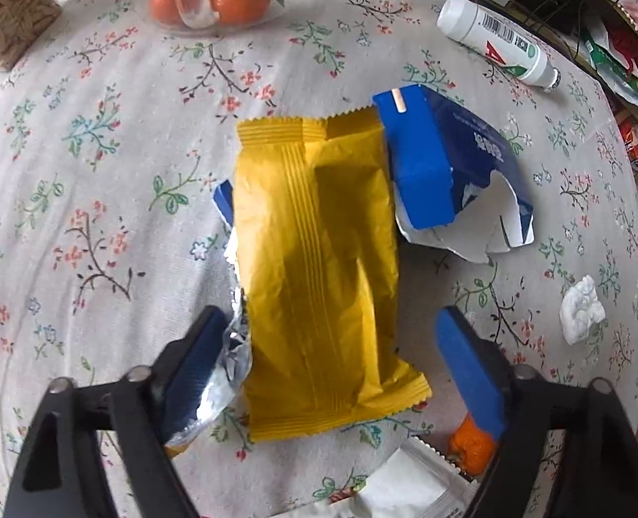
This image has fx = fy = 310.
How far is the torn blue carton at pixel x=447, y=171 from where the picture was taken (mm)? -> 104mm
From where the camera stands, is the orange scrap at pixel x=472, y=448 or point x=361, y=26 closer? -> the orange scrap at pixel x=472, y=448
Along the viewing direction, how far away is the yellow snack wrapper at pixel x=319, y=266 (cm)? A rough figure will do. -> 10cm
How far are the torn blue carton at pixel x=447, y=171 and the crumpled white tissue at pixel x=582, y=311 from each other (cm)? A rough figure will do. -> 14cm
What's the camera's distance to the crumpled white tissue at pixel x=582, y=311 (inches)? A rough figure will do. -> 6in
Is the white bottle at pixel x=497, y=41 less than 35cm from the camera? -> yes
